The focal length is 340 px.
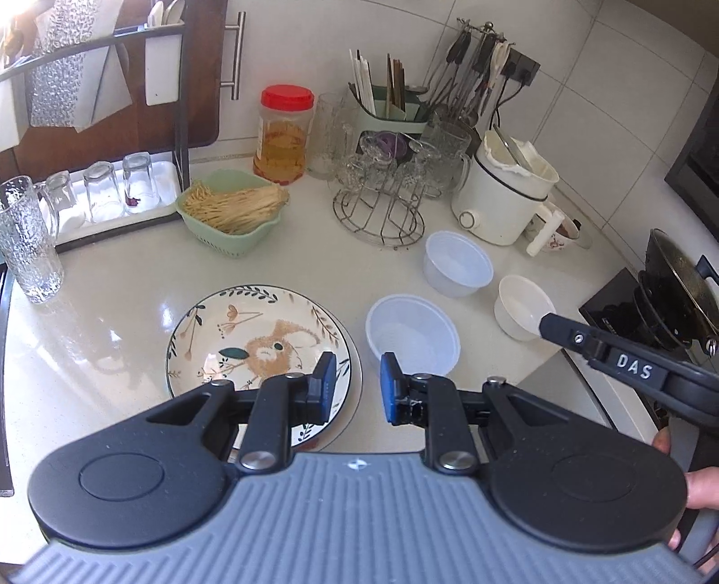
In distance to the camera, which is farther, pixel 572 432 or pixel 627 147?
pixel 627 147

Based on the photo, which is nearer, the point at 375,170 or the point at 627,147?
the point at 375,170

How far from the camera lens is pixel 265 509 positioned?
46 millimetres

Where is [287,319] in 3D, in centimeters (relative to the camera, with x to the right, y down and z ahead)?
(-8.0, 4.2, 36.8)

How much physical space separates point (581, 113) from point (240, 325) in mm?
1204

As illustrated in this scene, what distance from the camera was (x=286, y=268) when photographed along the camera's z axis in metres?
0.459

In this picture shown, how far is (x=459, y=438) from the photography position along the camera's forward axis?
0.221 ft

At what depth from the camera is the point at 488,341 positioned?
46.8 cm

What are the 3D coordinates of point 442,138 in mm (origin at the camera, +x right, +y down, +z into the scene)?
(161, -278, 596)

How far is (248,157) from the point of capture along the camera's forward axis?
0.620 meters

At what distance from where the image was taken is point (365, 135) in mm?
579

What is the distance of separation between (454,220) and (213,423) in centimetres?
64.9

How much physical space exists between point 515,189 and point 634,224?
0.667 meters

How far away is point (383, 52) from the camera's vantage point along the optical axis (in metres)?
0.566

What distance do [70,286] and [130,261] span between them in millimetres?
99

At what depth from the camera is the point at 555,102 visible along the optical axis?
36.53 inches

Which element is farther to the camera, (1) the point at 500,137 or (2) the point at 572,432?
(1) the point at 500,137

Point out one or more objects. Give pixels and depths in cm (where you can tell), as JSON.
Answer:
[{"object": "tall glass", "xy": [27, 242]}, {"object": "white bowl", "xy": [523, 305], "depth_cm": 52.9}, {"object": "red-lidded jar", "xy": [285, 134], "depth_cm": 52.6}, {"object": "white electric pot", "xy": [503, 197], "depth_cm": 56.0}, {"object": "floral plate", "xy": [251, 337], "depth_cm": 34.4}, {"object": "white counter", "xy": [112, 323], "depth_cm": 32.3}]
